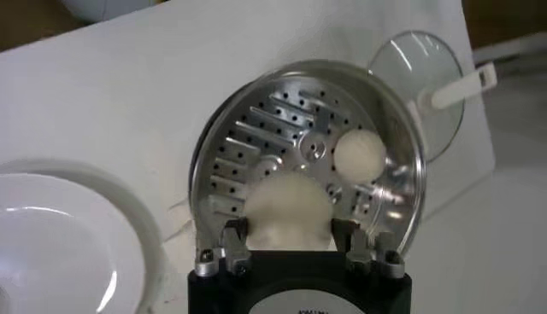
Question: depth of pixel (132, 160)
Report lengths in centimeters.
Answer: 45.1cm

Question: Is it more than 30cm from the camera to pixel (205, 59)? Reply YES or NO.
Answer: YES

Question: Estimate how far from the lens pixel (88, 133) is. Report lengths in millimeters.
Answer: 427mm

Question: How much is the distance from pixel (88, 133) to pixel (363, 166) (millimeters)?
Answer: 407mm

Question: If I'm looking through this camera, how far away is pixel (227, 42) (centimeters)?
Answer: 49.1cm

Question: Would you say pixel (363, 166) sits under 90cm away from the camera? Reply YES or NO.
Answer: YES

